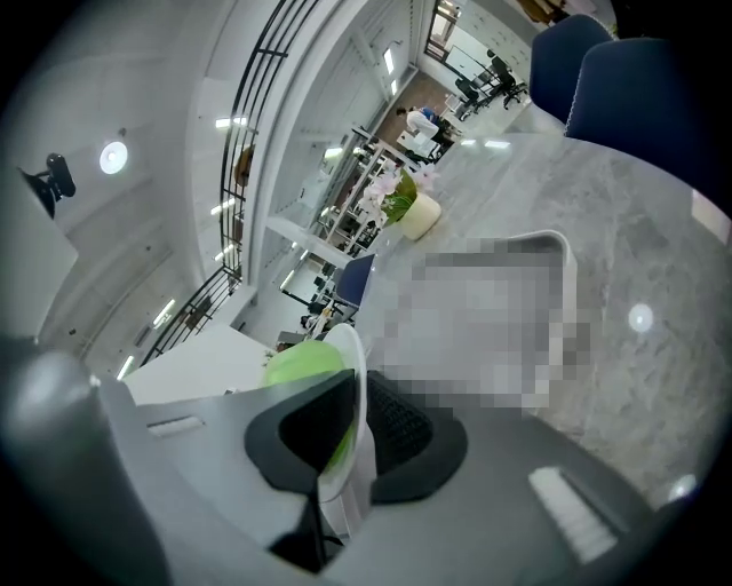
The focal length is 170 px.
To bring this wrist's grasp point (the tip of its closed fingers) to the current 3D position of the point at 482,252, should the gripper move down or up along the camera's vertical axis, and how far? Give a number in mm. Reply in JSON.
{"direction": "up", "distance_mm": 106}

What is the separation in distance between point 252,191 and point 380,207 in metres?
3.34

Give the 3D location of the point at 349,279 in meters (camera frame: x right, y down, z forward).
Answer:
(-0.064, -0.051, 0.887)

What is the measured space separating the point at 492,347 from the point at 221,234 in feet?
17.84

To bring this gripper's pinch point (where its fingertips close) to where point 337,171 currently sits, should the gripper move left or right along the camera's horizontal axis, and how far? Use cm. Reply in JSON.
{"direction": "left", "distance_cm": 37.8}

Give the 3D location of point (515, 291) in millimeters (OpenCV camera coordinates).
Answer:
(153, 1, 141)

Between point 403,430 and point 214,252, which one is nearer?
point 403,430

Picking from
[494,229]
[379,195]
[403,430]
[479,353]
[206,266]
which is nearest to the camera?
[403,430]

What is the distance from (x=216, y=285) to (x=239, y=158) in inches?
138.28

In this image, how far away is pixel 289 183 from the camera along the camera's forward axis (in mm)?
2978

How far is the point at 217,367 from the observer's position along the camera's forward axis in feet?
6.74

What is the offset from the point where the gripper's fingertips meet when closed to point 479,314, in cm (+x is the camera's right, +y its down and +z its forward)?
(13.8, -2.6, 6.5)

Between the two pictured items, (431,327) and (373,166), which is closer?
(431,327)

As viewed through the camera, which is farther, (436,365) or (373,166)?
(373,166)

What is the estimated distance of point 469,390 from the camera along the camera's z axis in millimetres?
138

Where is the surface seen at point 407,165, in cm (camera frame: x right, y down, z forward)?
(65.6, -178.1, 213.6)

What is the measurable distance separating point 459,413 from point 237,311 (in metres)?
5.14

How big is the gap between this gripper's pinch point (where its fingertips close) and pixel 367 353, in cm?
30.8

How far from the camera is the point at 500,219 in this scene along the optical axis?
211 mm

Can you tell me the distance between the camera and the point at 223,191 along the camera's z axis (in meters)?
2.89

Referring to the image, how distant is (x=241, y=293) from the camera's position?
170.69 inches

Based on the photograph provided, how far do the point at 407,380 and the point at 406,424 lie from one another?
0.575 ft

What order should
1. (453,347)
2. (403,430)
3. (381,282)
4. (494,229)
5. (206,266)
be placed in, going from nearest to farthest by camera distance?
1. (403,430)
2. (453,347)
3. (494,229)
4. (381,282)
5. (206,266)

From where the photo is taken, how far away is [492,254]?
0.19m

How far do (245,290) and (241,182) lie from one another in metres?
2.89

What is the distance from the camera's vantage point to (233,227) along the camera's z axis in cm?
355.7

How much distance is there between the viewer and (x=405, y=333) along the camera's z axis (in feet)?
0.94
